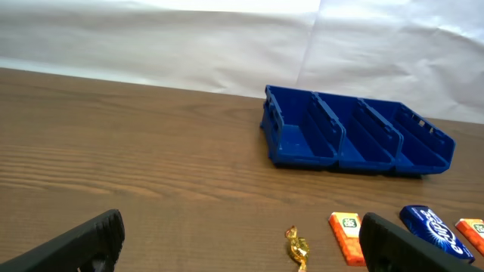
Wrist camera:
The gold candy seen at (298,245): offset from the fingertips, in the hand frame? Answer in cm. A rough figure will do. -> 6 to the right, 15 down and 12 forward
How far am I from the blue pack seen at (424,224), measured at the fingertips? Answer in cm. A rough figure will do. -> 33
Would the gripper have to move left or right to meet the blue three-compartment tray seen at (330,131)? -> right
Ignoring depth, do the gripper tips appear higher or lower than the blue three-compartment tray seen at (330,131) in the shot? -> lower
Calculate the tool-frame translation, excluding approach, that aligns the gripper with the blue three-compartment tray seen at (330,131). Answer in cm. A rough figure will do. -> 14 to the right and 10 down
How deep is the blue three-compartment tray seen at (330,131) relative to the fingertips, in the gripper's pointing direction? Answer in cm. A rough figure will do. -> 30
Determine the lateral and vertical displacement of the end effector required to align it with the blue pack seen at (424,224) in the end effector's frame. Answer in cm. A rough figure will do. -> 23 to the right and 16 down
